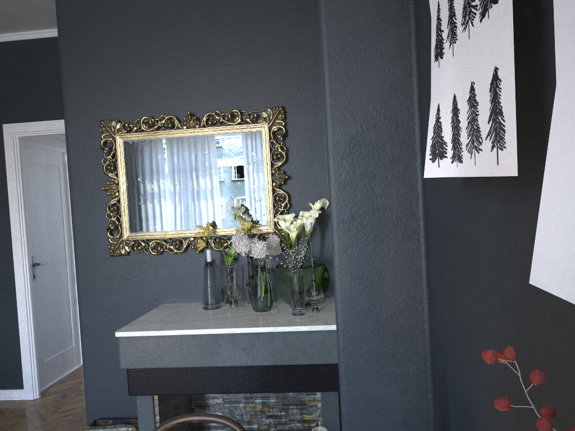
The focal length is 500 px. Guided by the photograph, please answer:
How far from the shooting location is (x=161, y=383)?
224cm

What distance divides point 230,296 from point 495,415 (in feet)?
5.82

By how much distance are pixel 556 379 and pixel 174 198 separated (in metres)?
2.36

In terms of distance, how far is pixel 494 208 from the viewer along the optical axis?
878 mm

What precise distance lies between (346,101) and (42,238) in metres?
3.77

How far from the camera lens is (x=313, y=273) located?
2.38 metres

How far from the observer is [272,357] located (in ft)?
7.11

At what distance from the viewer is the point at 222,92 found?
9.01ft

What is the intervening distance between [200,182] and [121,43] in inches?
35.4

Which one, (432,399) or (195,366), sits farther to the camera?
(195,366)

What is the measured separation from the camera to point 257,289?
244 cm

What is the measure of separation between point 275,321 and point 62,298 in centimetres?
327

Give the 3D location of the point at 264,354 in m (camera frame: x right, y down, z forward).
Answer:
(-0.10, 0.57, 2.17)

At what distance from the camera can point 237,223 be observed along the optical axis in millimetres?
2750

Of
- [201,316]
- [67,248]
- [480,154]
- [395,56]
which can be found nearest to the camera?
[480,154]

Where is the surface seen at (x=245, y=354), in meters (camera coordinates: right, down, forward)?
(-0.19, 0.58, 2.18)

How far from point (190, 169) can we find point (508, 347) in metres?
2.59

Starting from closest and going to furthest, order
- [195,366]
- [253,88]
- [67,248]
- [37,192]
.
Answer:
[195,366] → [253,88] → [37,192] → [67,248]

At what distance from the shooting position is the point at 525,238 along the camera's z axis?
29.2 inches

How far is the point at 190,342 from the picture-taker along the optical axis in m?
2.20

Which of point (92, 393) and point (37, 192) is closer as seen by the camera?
point (92, 393)

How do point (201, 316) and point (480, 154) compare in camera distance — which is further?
point (201, 316)

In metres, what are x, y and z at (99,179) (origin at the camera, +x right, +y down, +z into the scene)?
(-1.07, -0.25, 2.84)
